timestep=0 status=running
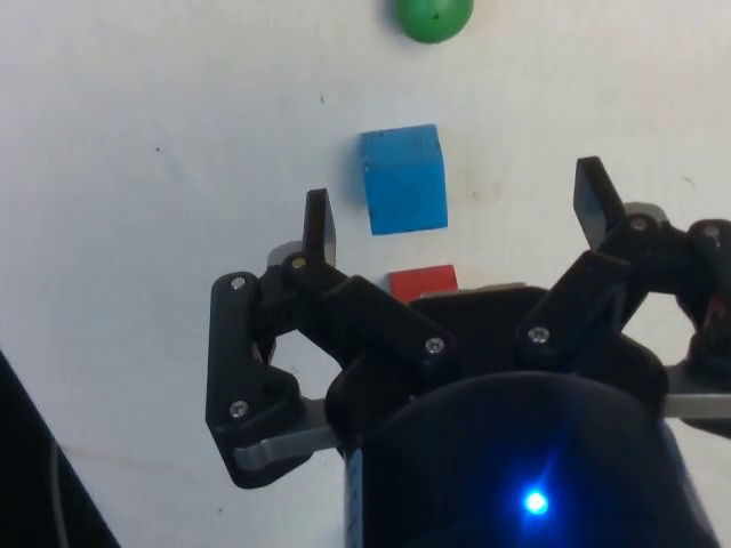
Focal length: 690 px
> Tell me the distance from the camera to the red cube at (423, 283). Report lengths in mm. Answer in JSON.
{"result_mm": 509}
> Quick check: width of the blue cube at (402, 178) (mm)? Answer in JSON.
{"result_mm": 49}
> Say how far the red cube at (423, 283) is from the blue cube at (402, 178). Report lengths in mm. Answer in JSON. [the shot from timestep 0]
{"result_mm": 115}
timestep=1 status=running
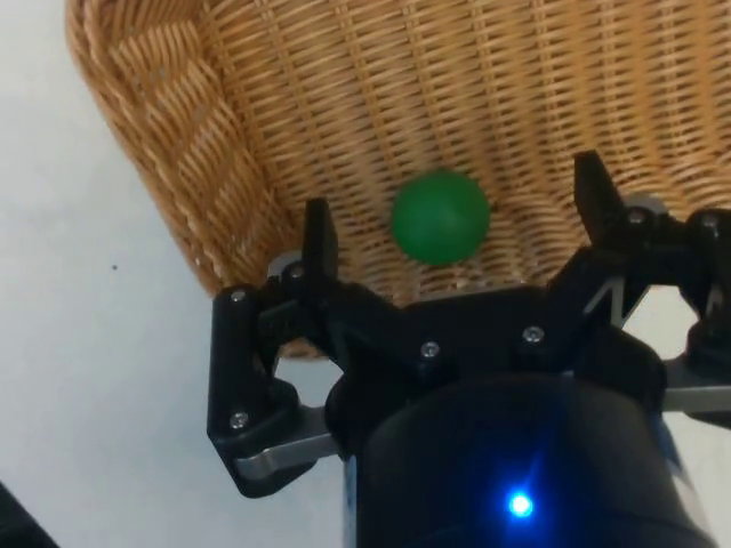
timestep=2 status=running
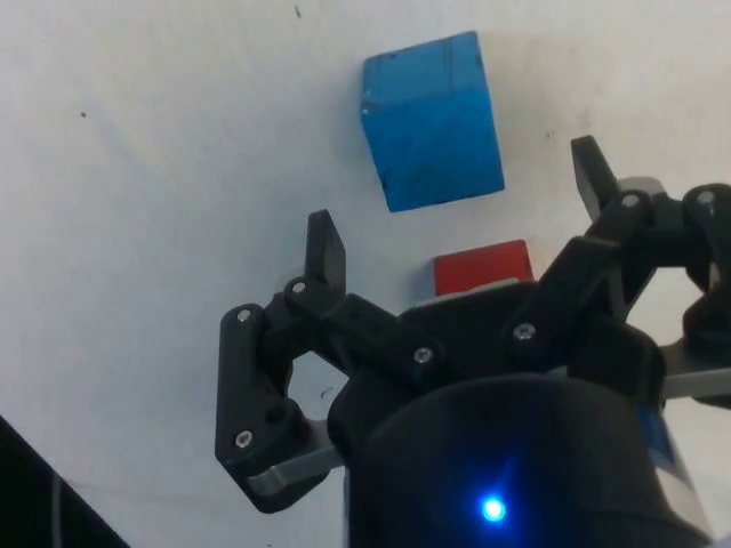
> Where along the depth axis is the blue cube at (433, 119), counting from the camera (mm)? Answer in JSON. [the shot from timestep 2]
{"result_mm": 261}
